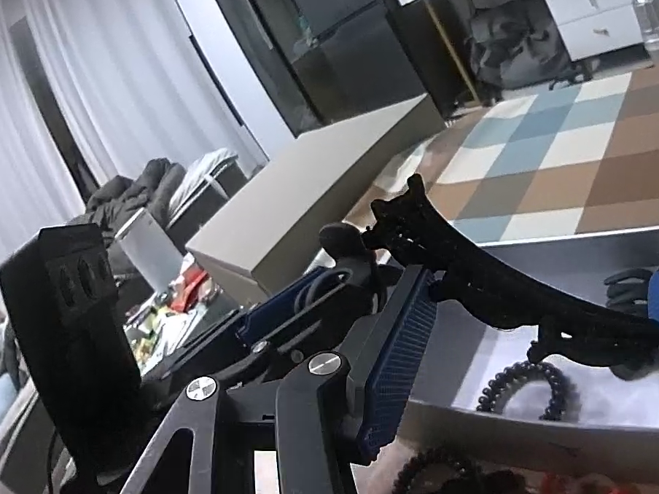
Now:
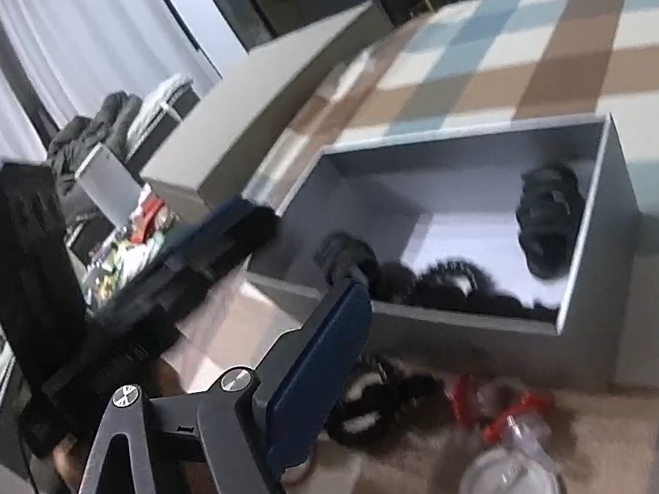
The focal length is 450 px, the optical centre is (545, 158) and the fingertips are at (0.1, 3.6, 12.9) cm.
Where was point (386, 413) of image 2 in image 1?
out of view
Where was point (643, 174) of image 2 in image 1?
out of view
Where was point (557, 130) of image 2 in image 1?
[636, 235]
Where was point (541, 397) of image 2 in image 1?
[627, 490]
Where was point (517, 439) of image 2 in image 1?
out of view
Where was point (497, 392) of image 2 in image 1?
[583, 487]
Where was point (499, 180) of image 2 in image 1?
[578, 284]
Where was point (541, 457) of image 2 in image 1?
out of view
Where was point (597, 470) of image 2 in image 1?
out of view
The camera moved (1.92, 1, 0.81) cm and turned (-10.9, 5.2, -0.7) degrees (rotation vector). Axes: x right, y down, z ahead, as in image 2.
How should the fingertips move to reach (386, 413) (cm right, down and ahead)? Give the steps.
In image 1: out of view, so can't triangulate
Depth by eye ≈ 17.2 cm
Right of the camera ≈ -7.2 cm
Down from the camera ≈ 11.6 cm
Offset = (right, down, depth) - fingertips = (-7.2, 11.6, 17.2) - (0.1, 3.6, 12.9) = (-7.3, 8.0, 4.3) cm
Would closing now pinch that exact spot? no
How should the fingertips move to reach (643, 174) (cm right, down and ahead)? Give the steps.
In image 1: out of view, so can't triangulate
Depth by eye ≈ 24.2 cm
Right of the camera = (x - centre x) * depth / focal length = (643 - 545) * 24.2 / 450 = 5.3 cm
Down from the camera = (y - centre y) * depth / focal length = (174 - 158) * 24.2 / 450 = 0.9 cm
Offset = (right, down, depth) - fingertips = (5.3, 0.9, 24.2) - (0.1, 3.6, 12.9) = (5.2, -2.7, 11.3) cm
Would closing now pinch that exact spot? no
